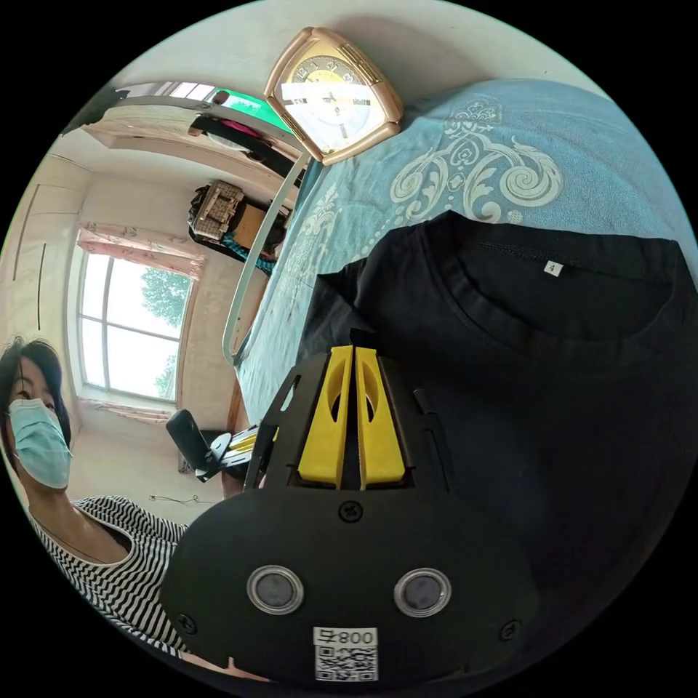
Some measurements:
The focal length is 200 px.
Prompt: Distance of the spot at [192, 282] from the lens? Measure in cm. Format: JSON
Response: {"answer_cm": 226.5}

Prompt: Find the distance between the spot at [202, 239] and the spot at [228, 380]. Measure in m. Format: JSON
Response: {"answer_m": 2.531}

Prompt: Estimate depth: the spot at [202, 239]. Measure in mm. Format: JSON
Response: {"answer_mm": 1574}

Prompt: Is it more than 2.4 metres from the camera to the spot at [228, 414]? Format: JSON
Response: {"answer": true}

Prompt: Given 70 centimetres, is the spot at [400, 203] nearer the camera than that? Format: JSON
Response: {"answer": true}

